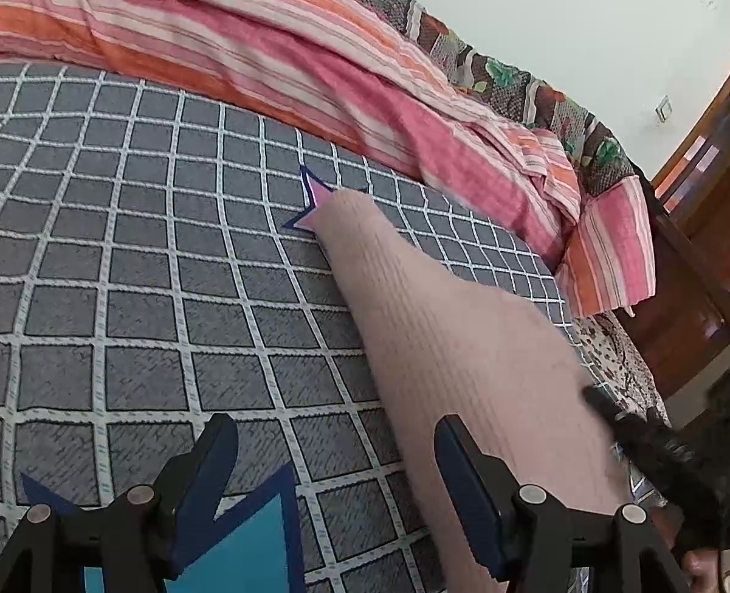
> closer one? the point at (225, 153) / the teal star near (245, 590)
The teal star near (245, 590).
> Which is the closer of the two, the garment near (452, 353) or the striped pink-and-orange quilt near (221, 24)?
The garment.
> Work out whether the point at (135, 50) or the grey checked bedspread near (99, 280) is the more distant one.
The point at (135, 50).
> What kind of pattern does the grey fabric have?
It has a grid of pale lines forming dark grey squares, with some star shapes on it.
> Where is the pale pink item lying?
On a bed with a patterned cover
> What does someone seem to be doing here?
A pale pink piece of clothing appears to be getting handled or folded with grippers.
